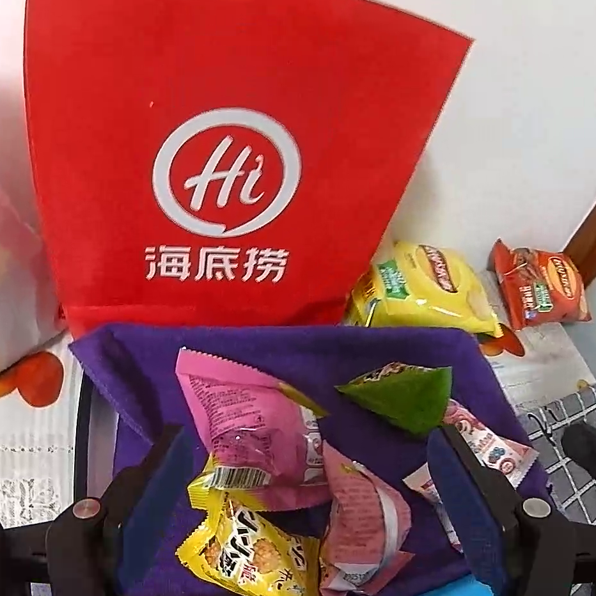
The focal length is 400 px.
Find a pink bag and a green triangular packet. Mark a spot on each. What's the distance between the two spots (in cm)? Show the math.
Pink bag: pixel (248, 426), depth ≈ 21.6 cm
Green triangular packet: pixel (401, 398), depth ≈ 28.9 cm
Offset in the image plane ≈ 10.4 cm
Depth offset = 28.9 − 21.6 = 7.3 cm
Straight-line distance = √(offset in the image plane² + depth offset²) = √(10.4² + 7.3²) = 12.7 cm
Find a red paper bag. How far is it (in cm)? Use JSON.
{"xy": [229, 151], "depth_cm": 19.5}
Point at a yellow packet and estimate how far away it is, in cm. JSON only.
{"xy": [254, 561], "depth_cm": 17.4}
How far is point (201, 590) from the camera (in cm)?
18.8
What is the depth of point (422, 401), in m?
0.283
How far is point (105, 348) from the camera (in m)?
0.244
